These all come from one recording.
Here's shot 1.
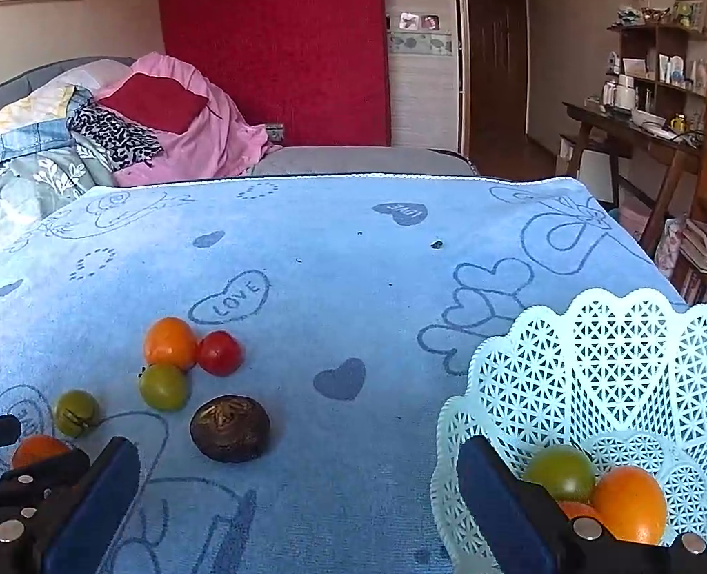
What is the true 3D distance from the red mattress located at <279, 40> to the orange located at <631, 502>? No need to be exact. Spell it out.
Three thousand three hundred fourteen millimetres

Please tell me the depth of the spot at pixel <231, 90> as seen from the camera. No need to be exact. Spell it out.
Two thousand nine hundred seventy millimetres

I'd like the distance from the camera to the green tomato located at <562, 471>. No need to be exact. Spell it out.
One hundred fifty-six millimetres

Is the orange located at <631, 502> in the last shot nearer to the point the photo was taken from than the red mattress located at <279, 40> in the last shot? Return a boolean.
True

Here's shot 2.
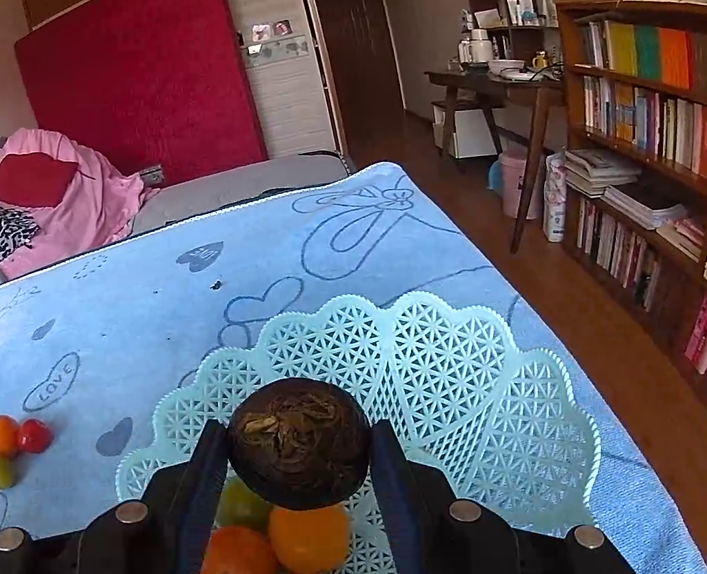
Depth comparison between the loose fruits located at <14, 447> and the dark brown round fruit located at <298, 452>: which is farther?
The loose fruits

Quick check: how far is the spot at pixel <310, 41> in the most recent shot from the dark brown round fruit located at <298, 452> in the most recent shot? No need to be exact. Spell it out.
Three thousand five hundred seventy-five millimetres

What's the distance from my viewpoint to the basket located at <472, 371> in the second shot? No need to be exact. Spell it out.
Two hundred six millimetres

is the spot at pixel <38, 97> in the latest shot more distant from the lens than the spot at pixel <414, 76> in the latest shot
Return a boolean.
False

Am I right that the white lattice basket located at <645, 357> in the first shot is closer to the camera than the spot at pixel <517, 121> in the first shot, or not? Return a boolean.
True

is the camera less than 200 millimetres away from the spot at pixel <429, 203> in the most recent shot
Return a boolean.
False

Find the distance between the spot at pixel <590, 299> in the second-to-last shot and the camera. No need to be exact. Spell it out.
Two hundred thirteen millimetres

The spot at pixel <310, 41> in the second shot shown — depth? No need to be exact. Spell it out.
Three thousand twenty-four millimetres

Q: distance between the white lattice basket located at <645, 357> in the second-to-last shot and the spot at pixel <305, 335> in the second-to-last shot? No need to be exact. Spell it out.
Two hundred twenty-three millimetres

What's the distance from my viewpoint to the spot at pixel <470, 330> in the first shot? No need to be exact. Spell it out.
Two hundred ninety-one millimetres

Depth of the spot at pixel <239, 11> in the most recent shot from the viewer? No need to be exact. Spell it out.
Two thousand seven hundred twenty-nine millimetres

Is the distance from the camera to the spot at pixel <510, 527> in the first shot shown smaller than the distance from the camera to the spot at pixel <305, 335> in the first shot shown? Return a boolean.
True

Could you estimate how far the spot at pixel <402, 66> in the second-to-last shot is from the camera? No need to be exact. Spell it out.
Three thousand twenty-one millimetres

